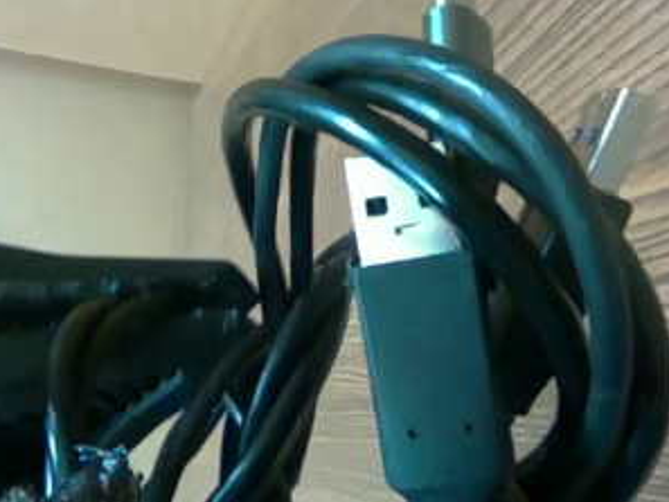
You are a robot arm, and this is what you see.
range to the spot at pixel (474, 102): 87 mm
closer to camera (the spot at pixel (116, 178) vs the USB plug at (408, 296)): The USB plug at (408, 296)
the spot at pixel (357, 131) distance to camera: 91 mm
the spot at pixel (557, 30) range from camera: 329 mm
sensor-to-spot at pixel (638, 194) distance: 279 mm
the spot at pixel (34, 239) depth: 931 mm
